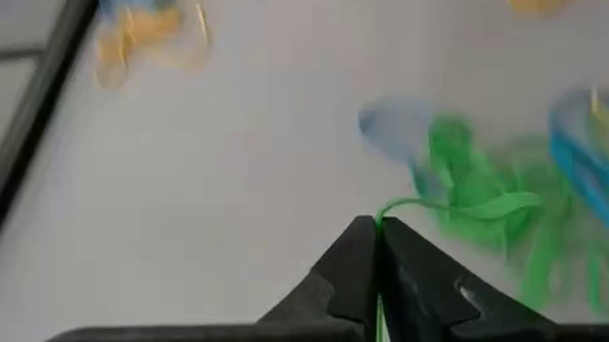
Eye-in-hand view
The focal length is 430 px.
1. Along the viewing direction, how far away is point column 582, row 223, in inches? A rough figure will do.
Approximately 8 in.
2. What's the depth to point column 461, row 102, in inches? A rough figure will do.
That's 11 in.
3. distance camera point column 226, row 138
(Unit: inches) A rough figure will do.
Somewhere near 13 in.
